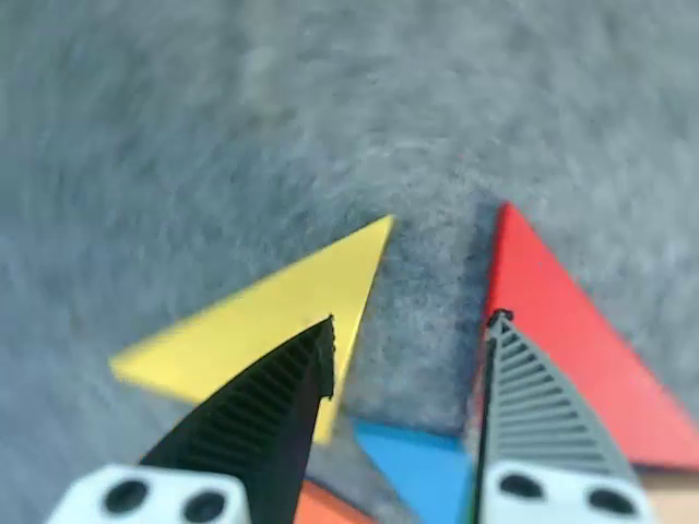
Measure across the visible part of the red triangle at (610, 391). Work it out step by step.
Actual size ≈ 7.4 cm
Opposite edges: (495, 254), (674, 467)
Apparent size = sqrt((674 - 495)^2 + (467 - 254)^2) = 278 px
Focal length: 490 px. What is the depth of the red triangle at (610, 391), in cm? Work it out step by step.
Depth = focal length * actual size / apparent size = 490 * 7.4 / 278 = 13.0 cm
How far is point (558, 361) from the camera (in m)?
0.130
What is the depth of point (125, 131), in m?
0.143
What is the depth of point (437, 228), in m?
0.138
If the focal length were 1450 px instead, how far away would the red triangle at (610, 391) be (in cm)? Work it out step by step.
Depth = focal length * actual size / apparent size = 1450 * 7.4 / 278 = 38.6 cm
